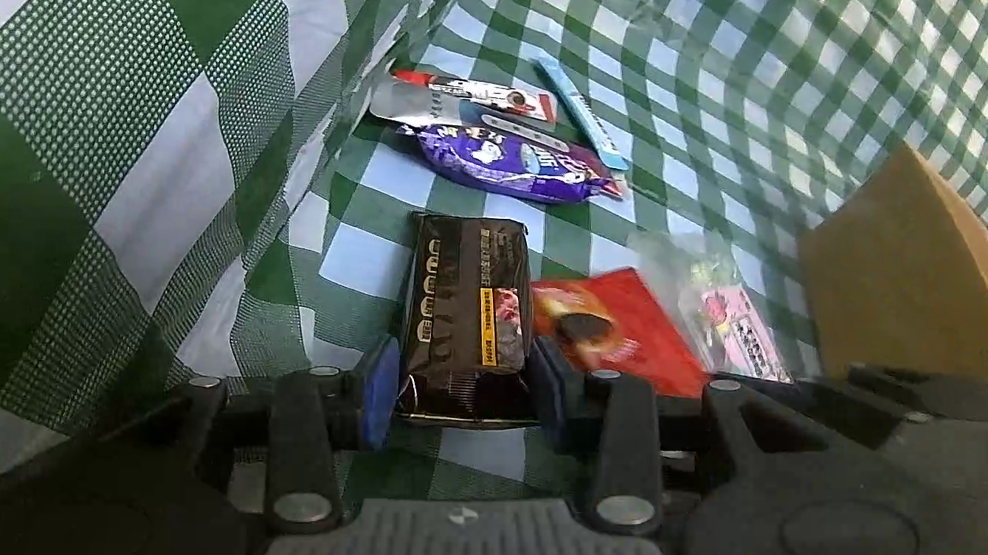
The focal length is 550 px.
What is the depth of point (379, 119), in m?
0.287
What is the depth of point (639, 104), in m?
0.433
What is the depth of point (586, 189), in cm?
29.0
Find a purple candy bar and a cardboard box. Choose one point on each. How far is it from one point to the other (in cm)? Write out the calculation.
Purple candy bar: pixel (475, 156), depth ≈ 27.1 cm
Cardboard box: pixel (910, 282), depth ≈ 26.9 cm
Difference across the image ≈ 29.4 cm
Depth difference = 27.1 - 26.9 = 0.2 cm
Straight-line distance = sqrt(difference across the image^2 + depth difference^2) = sqrt(29.4^2 + 0.2^2) = 29.4 cm
